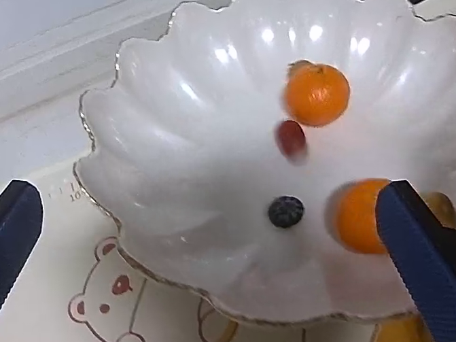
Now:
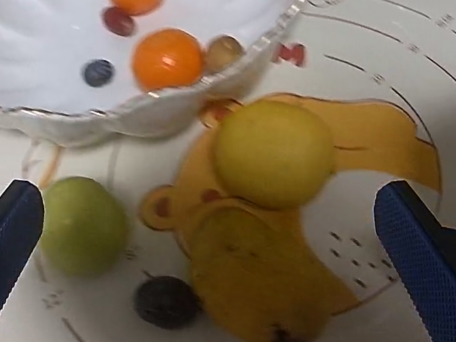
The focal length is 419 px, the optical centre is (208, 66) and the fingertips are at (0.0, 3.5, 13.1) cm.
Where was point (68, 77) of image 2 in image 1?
[249, 214]
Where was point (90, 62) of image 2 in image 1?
[277, 200]
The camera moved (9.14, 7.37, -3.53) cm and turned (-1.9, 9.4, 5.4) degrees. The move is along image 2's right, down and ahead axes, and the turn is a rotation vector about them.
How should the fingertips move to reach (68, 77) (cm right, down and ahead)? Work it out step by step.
Same point in image 1: (249, 214)
Lens distortion: small
With the camera's turn undone = (249, 214) rotated by (1.9, -9.4, -5.4) degrees = (193, 197)
Disparity in x = 193 - 68 = 125 px
Pixels from centre = 193 - 208 = -15 px
Depth = (focal length * move right - pixels from centre * move ahead) / disparity = (419 * 9.14 - (-15) * (-3.53)) / 125 = (3829.66 - 52.95) / 125 = 3776.71 / 125 = 30.2 cm
Right of the camera ~ -10.5 cm
Down from the camera ~ 0.8 cm
From the fingertips = (right, down, depth) - fingertips = (-10.5, 0.8, 30.2) - (0.0, 3.5, 13.1) = (-10.5, -2.7, 17.1) cm
Between the fingers? no
